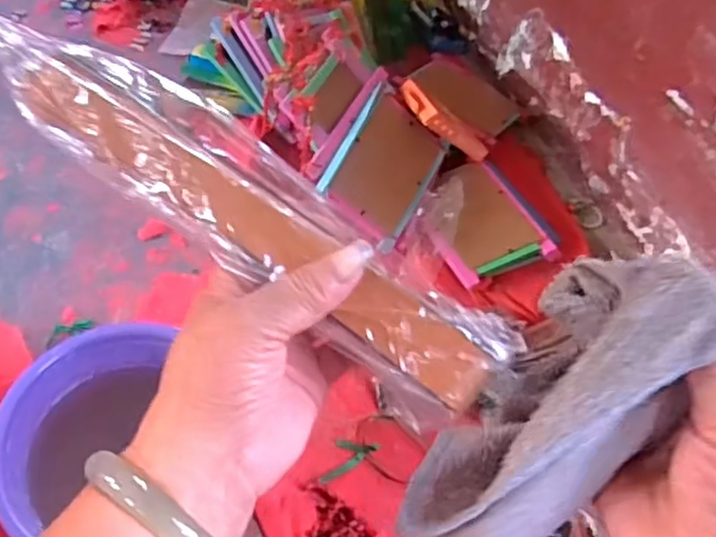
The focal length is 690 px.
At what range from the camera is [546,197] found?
3.965 ft

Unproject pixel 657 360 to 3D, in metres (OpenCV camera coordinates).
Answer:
(0.110, 0.034, 0.274)

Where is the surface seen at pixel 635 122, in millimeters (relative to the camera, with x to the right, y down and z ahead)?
(426, -226, 1154)

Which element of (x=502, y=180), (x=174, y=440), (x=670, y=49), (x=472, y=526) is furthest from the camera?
(x=502, y=180)

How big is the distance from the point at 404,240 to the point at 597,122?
0.400 meters

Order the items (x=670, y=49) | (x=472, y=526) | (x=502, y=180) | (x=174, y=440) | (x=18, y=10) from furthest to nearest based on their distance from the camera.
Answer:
(x=18, y=10), (x=502, y=180), (x=670, y=49), (x=472, y=526), (x=174, y=440)

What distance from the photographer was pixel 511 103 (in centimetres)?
136.5

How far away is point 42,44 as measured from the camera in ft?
1.021

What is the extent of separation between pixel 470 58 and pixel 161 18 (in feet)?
2.085

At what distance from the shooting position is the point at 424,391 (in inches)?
11.43

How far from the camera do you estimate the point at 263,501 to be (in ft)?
2.701

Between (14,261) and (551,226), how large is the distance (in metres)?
0.846

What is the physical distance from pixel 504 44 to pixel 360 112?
0.446 m

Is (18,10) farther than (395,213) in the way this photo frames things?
Yes

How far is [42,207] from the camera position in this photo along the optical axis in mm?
1023

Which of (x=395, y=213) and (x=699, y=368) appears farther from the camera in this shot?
(x=395, y=213)

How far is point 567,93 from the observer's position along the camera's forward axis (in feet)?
4.150

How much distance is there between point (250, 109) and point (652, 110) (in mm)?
642

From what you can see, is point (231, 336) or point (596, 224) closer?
point (231, 336)

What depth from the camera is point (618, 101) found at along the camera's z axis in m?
1.175

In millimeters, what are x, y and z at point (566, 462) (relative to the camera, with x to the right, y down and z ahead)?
(80, 76, 280)

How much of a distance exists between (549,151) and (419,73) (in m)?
0.300

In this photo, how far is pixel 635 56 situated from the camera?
1120 mm
